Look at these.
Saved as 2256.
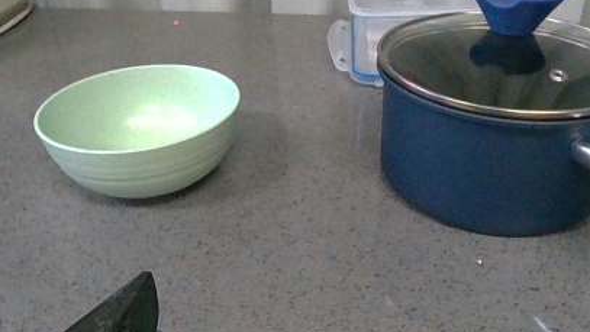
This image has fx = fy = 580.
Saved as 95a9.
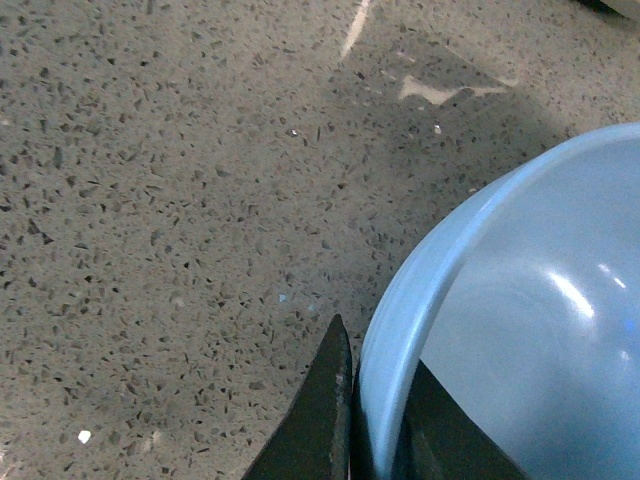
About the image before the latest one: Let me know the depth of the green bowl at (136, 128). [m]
about 0.433 m
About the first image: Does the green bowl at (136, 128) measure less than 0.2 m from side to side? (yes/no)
yes
